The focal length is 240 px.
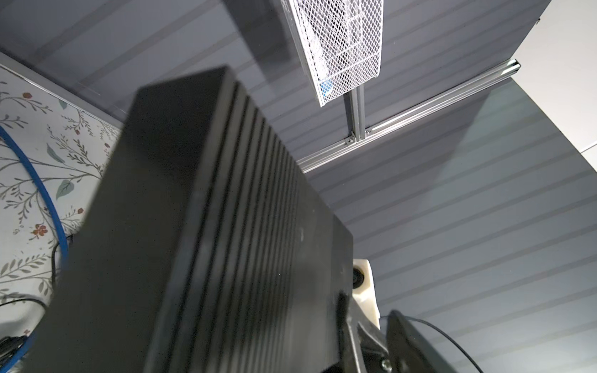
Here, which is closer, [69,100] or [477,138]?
[69,100]

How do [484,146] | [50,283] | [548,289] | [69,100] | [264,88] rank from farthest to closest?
[484,146]
[548,289]
[264,88]
[69,100]
[50,283]

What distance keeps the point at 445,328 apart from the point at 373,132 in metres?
0.54

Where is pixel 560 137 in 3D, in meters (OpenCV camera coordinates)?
(0.710, -0.125, 0.656)

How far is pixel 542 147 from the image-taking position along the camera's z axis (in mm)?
660

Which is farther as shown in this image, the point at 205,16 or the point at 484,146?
the point at 484,146

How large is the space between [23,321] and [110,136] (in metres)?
0.28

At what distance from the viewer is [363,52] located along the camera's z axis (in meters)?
0.35

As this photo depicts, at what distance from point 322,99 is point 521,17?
1.853ft

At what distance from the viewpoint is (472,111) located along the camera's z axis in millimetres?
739

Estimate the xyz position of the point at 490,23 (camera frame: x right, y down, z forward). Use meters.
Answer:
(0.440, -0.350, 0.558)

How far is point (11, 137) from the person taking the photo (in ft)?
0.90

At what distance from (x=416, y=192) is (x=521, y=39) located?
0.46m

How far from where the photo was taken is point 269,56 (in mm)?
451

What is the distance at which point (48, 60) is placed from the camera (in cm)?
34.5

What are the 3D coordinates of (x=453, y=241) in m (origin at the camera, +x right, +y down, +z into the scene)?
(0.423, 0.139, 0.656)

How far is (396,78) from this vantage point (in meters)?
0.62

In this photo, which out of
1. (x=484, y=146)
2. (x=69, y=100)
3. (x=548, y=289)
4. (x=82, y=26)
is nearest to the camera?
(x=82, y=26)

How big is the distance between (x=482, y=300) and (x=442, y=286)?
0.297 ft

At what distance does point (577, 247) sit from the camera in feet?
1.91

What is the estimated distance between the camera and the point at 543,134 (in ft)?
2.19

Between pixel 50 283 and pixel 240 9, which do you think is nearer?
pixel 50 283

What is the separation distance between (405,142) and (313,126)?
31.1cm
